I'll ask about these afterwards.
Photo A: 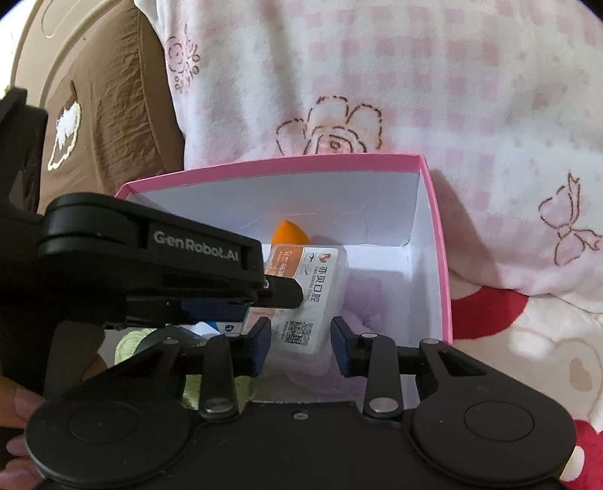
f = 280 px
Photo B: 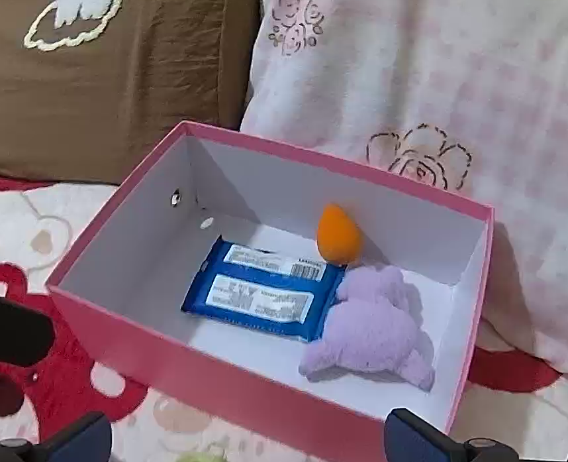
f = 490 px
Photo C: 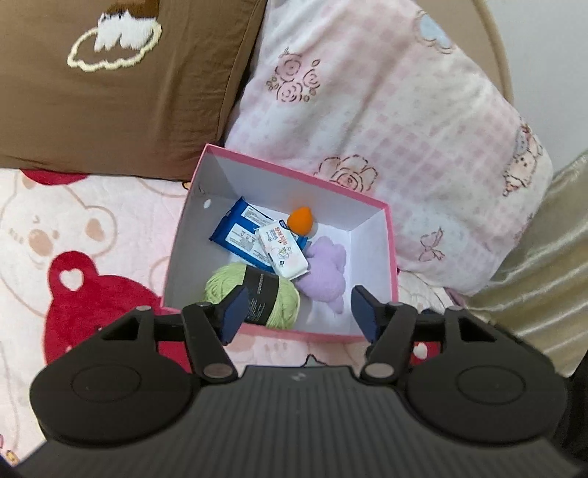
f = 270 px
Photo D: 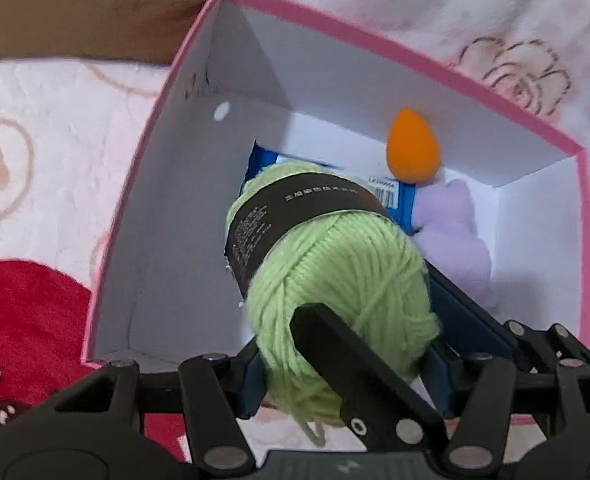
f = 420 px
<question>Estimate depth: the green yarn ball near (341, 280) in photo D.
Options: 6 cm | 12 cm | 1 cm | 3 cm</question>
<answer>12 cm</answer>
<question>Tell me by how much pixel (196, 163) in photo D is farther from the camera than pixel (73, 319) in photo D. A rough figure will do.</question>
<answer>5 cm</answer>
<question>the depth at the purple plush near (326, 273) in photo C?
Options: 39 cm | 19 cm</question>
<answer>39 cm</answer>
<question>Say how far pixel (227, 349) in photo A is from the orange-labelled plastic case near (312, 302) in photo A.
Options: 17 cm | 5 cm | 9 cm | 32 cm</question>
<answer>9 cm</answer>
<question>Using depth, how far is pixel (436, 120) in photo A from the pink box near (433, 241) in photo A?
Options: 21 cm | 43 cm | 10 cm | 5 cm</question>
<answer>10 cm</answer>
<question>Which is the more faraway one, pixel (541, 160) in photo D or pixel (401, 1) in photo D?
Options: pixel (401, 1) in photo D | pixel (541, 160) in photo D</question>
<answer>pixel (541, 160) in photo D</answer>
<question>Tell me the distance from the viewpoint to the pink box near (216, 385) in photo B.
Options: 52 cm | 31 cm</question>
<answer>31 cm</answer>
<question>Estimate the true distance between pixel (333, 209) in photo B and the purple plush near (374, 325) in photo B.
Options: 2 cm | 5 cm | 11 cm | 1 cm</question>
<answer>11 cm</answer>
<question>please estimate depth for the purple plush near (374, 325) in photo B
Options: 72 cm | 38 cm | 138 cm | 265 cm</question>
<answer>38 cm</answer>
